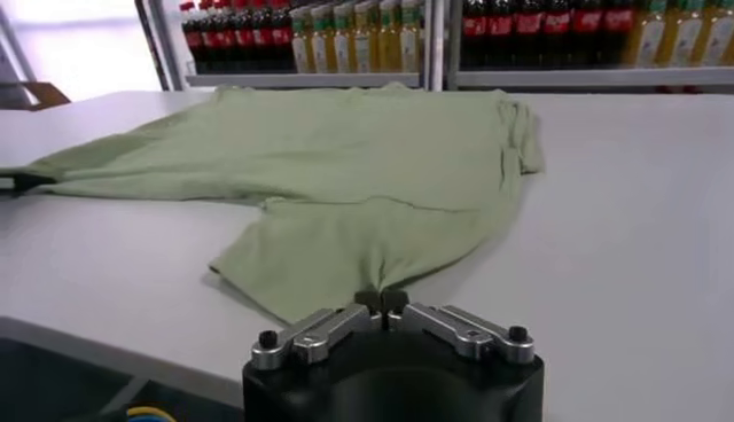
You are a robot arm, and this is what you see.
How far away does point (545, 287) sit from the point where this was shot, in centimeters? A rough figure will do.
25 cm.
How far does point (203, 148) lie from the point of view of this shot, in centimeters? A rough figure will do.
51 cm.
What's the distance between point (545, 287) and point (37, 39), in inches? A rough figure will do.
131 in.
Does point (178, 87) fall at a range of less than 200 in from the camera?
Yes.
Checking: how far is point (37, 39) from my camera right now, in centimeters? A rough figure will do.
240 cm.
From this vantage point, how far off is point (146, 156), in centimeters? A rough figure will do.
49 cm.
